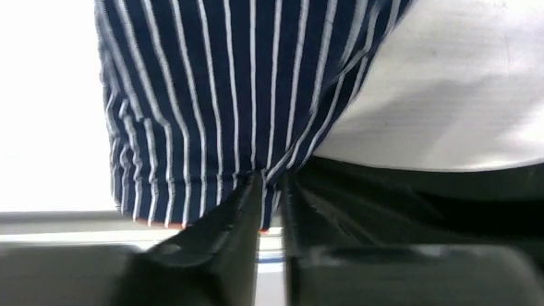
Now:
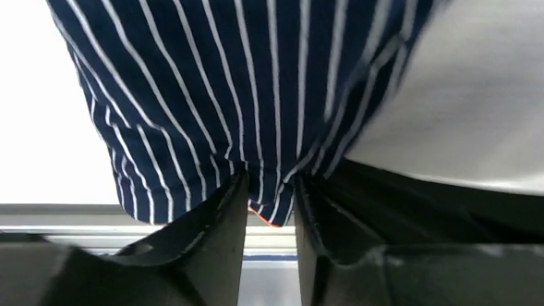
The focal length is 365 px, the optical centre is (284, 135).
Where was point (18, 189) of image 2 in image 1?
[8, 195]
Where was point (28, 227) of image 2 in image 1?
[6, 237]
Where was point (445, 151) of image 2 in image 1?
[394, 146]
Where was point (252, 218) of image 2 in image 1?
hidden
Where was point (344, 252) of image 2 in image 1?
on the gripper
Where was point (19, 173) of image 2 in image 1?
[15, 177]
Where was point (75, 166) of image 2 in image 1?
[72, 169]
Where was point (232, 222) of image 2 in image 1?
on the gripper
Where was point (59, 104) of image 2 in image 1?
[72, 110]
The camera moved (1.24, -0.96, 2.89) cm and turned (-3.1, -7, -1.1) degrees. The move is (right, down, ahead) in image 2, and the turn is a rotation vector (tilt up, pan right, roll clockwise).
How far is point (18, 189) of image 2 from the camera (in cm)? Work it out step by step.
Same point in image 1: (8, 195)
Lens distortion: small
Corrected for the turn = (8, 195) rotated by (3.1, 7, 1.1) degrees = (73, 167)
Disparity in x = 73 - 18 = 55 px
Pixels from centre = 73 - 284 = -211 px
Depth = (focal length · move right - pixels from centre · move ahead) / disparity = (365 · 1.24 - (-211) · 2.89) / 55 = (452.6 - (-609.79)) / 55 = 1062.39 / 55 = 19.3 cm
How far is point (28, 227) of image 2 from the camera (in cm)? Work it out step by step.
Same point in image 1: (6, 237)
Lens distortion: small
Corrected for the turn = (6, 237) rotated by (3.1, 7, 1.1) degrees = (72, 204)
Disparity in x = 72 - 28 = 44 px
Pixels from centre = 72 - 284 = -212 px
Depth = (focal length · move right - pixels from centre · move ahead) / disparity = (365 · 1.24 - (-212) · 2.89) / 44 = (452.6 - (-612.68)) / 44 = 1065.28 / 44 = 24.2 cm
